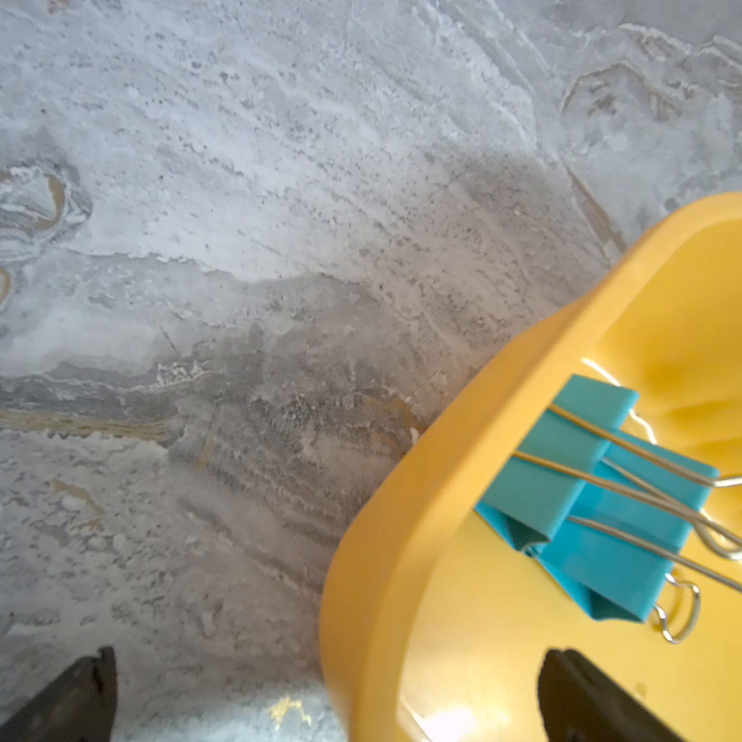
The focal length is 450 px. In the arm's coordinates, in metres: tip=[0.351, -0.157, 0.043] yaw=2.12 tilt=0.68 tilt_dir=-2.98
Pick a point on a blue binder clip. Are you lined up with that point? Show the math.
Blue binder clip: pixel (605, 516)
Spot straight below the gripper: (300, 621)
Gap right in the picture ≈ 0.083 m
Gap up in the picture ≈ 0.026 m
Picture right, in the arm's axes = (cos(yaw), sin(yaw)) = (cos(2.12), sin(2.12)) = (-0.522, 0.853)
Picture up, in the arm's axes = (-sin(yaw), cos(yaw)) = (-0.853, -0.522)
Move = gap right × picture right + gap up × picture up = 0.083 × (-0.522, 0.853) + 0.026 × (-0.853, -0.522) = (-0.066, 0.057) m
Target = tip + move = (0.351, -0.157) + (-0.066, 0.057) = (0.285, -0.100) m
Length of the move = √((-0.066)² + 0.057²) = 0.087 m
Lined up (within 0.02 m)? 0.087 ≥ 0.02, so no
